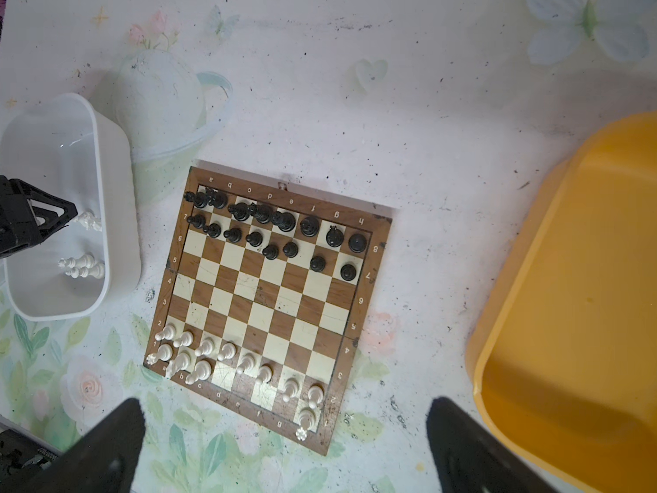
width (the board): 237 mm
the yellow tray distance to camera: 255 mm
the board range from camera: 315 mm
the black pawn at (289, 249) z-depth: 312 mm
